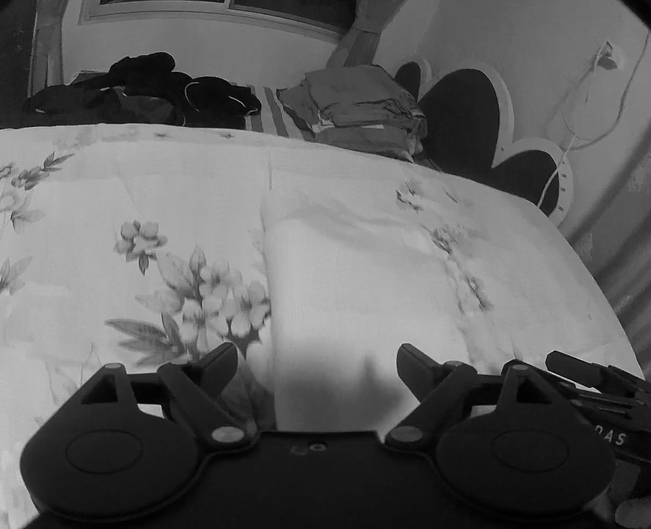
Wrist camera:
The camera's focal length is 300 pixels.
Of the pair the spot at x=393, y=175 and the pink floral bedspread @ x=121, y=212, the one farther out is the spot at x=393, y=175.
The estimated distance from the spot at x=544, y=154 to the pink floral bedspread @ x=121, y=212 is 123.2 cm.
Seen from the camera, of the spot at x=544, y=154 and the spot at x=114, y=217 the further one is the spot at x=544, y=154.
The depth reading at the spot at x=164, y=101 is 84.6 cm.
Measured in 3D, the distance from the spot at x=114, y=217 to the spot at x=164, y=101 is 89.9 cm.
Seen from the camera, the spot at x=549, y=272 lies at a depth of 49.9 cm.
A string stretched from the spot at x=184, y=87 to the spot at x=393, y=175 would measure 94.2 cm.
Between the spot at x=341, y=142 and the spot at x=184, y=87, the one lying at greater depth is the spot at x=341, y=142.
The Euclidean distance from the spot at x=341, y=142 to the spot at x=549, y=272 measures 94.9 cm.
